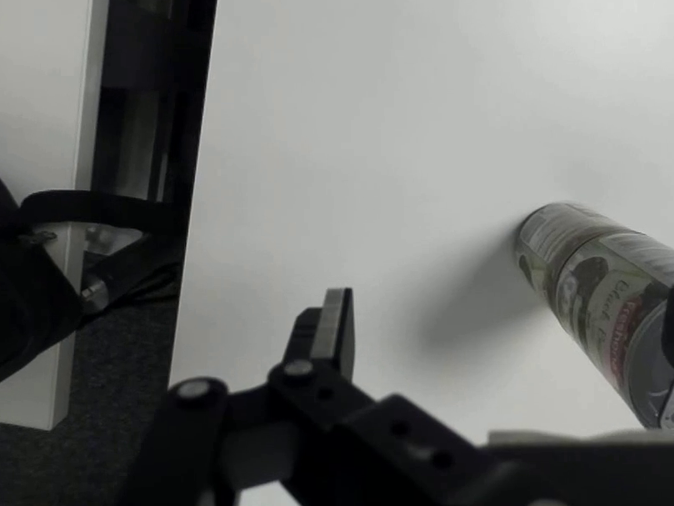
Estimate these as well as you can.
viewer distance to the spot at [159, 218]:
46.0 centimetres
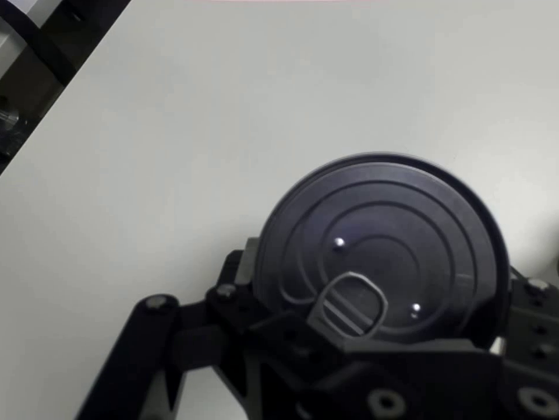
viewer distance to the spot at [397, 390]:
7.2 centimetres
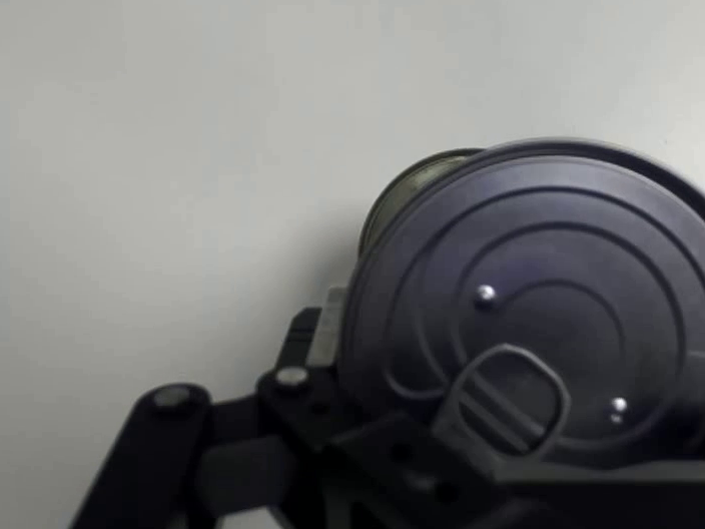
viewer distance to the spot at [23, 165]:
36.6 centimetres
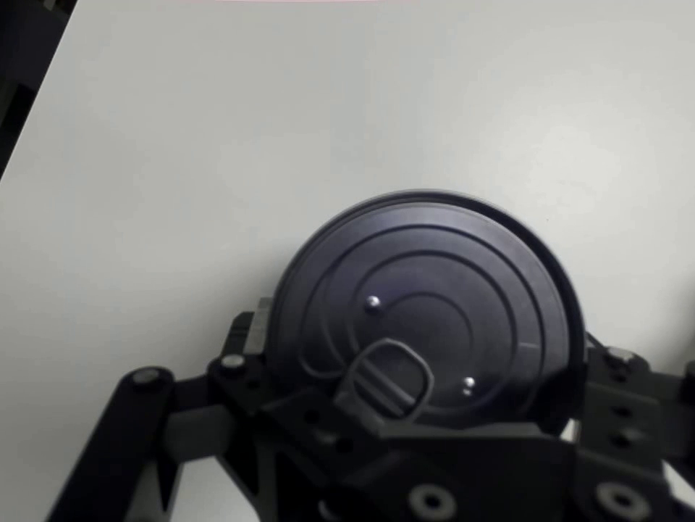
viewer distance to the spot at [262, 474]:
9.9 centimetres
